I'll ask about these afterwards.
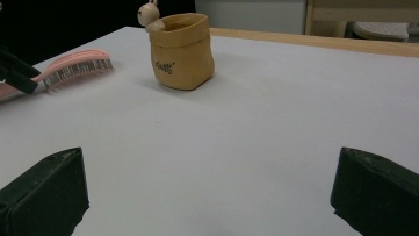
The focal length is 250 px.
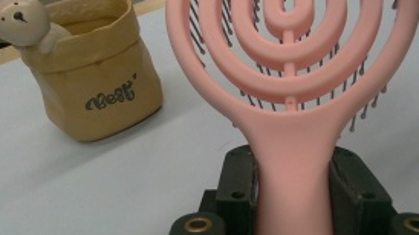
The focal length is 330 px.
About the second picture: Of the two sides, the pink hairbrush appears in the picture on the right.
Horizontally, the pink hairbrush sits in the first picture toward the left.
